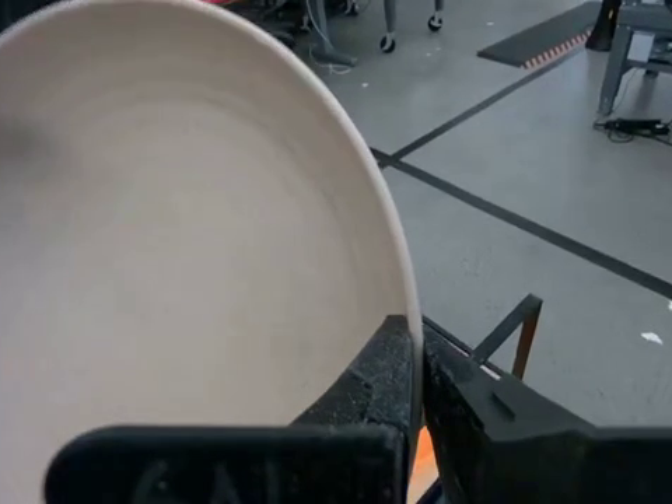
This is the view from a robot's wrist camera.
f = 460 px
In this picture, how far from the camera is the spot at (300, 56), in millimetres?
3517 mm.
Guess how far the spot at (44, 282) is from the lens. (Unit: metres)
0.169 m or so.
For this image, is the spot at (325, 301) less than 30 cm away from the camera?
Yes.
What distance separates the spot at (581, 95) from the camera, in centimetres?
About 252.7 cm from the camera.
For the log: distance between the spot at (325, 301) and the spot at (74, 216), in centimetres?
Roughly 9.8 cm in a straight line.
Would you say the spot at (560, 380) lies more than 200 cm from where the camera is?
No.
